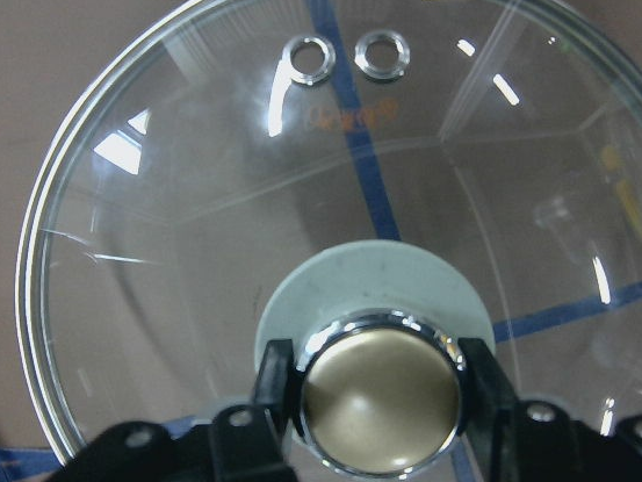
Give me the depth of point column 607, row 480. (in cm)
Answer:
10.0 cm from the camera.
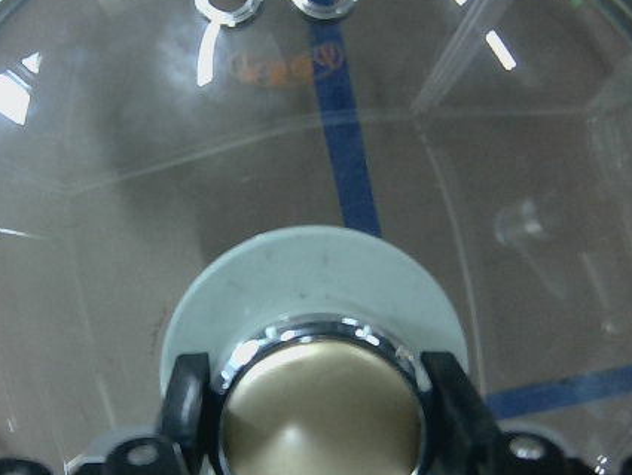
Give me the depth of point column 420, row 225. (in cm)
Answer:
21.5 cm from the camera.
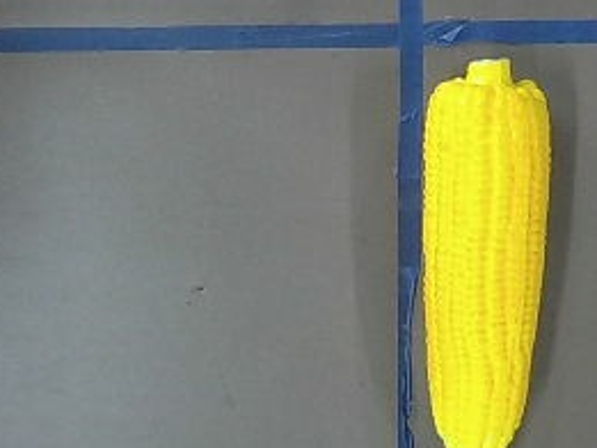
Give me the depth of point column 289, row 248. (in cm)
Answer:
46.8 cm from the camera.
